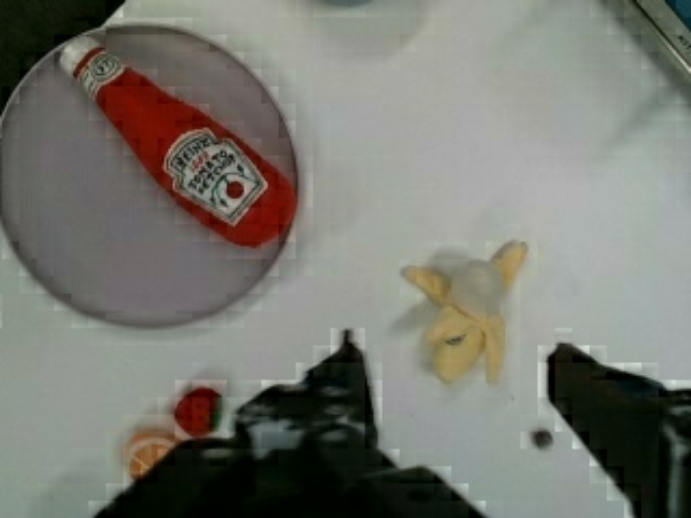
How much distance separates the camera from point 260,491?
10.4cm

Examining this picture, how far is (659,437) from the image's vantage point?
4.98 inches

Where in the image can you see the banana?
(469, 307)

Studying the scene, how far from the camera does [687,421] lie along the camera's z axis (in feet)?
0.400

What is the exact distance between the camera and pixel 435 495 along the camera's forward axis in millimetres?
85

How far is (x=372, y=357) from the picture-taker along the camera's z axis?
22.34 inches
